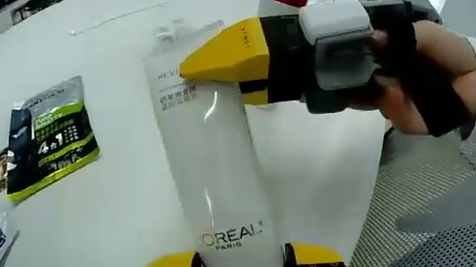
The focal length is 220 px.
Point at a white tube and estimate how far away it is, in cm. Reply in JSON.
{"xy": [201, 119], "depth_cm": 10.5}
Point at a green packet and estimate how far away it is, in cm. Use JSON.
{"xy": [52, 138], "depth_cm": 16.7}
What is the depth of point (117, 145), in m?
0.183
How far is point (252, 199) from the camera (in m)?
0.105
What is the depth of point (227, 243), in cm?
10.1
